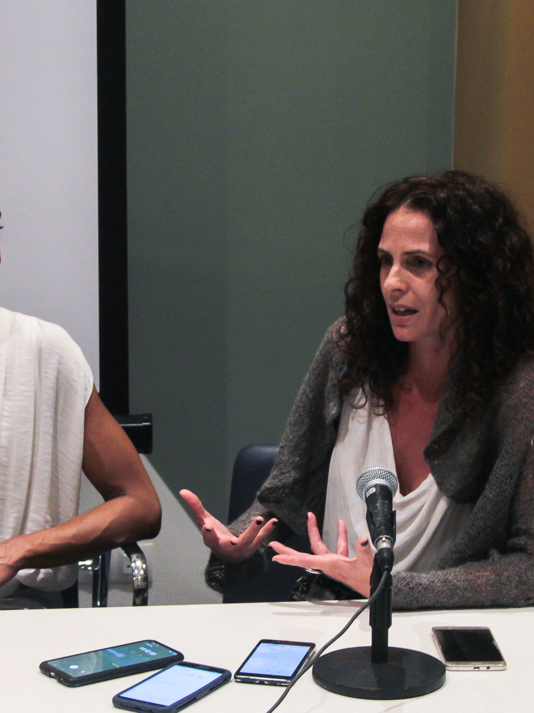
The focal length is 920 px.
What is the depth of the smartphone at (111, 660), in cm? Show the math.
Edge pixels: (47, 675), (171, 648)
Actual size across the view ≈ 16.4 cm
Size in pixels = √((171 − 47)² + (675 − 648)²) = 127 px
Distance from the camera = focal length × actual size ÷ size in pixels = 920 × 16.4 ÷ 127 = 118.8 cm
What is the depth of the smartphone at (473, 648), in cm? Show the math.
Edge pixels: (432, 627), (505, 668)
Actual size across the view ≈ 11.0 cm
Size in pixels = √((505 − 432)² + (668 − 627)²) = 84 px
Distance from the camera = focal length × actual size ÷ size in pixels = 920 × 11.0 ÷ 84 = 120.5 cm
